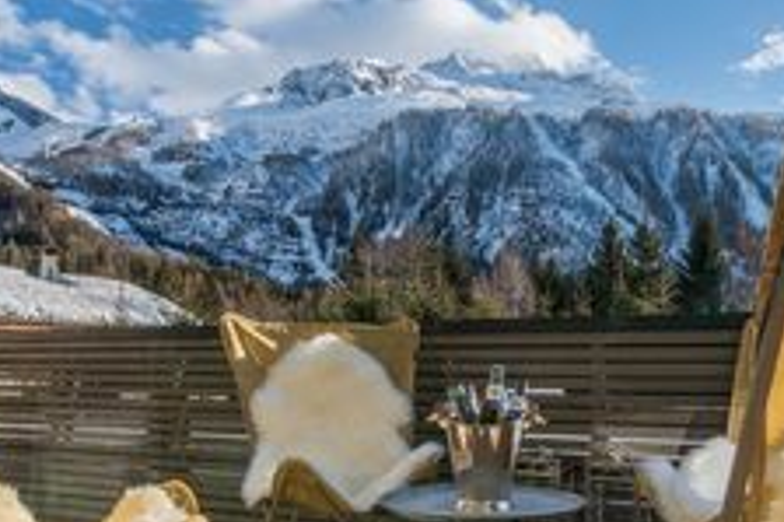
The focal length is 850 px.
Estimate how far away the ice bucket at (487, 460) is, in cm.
236.3
